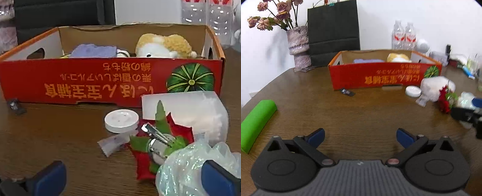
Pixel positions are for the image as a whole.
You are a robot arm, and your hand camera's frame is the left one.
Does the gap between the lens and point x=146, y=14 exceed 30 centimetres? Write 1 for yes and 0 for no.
1

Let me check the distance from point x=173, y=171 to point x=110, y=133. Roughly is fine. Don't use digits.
Fifteen centimetres

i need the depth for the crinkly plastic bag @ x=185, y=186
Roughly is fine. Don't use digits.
Thirteen centimetres

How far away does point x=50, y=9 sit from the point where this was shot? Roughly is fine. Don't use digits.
Fifty-seven centimetres

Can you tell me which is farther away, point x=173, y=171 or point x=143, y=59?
Point x=143, y=59

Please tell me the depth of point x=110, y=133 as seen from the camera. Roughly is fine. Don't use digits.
Twenty-eight centimetres

